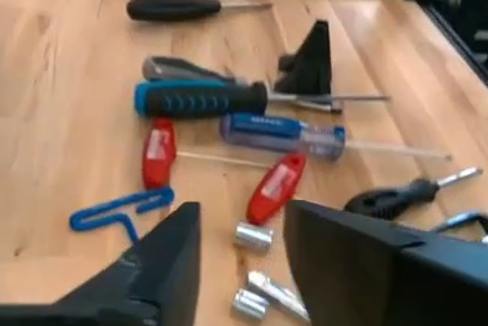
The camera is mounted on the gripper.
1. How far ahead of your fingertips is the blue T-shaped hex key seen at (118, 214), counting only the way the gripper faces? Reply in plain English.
Looking down the gripper's axis, the fingertips are behind the blue T-shaped hex key seen at (118, 214) by 17.5 centimetres.
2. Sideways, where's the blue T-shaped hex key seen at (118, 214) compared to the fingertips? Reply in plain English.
To line the gripper up with the blue T-shaped hex key seen at (118, 214), it needs to move 7.8 centimetres left.
